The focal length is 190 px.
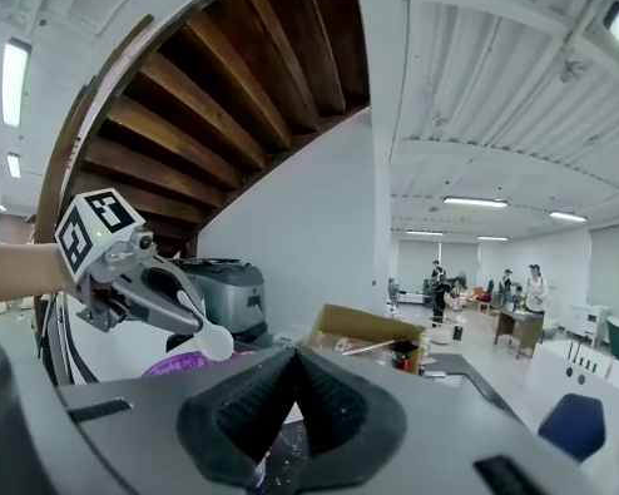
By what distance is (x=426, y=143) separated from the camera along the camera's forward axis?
73.20 inches

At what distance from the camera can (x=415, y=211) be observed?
3943 mm

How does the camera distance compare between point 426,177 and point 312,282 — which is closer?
point 312,282

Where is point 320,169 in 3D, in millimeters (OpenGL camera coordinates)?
(92, 639, -1504)

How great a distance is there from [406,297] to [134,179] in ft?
19.496

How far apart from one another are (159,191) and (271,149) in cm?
97.3

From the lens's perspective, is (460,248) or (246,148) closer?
(246,148)

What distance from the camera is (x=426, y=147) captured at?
6.119 feet

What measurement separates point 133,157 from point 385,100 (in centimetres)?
176.8

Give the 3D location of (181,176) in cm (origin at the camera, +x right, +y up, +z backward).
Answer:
(-95.5, 54.8, -120.2)

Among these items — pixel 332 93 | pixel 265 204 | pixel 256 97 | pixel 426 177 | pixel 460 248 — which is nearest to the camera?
pixel 256 97

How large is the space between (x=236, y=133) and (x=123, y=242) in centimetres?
129.7

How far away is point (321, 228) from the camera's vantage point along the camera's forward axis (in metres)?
1.482

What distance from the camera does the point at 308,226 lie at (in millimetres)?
1504

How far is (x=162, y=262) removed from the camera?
0.207m

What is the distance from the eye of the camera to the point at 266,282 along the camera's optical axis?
156.9cm

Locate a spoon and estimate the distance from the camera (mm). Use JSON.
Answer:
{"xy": [213, 338], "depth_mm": 186}

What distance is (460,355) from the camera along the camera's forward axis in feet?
3.436
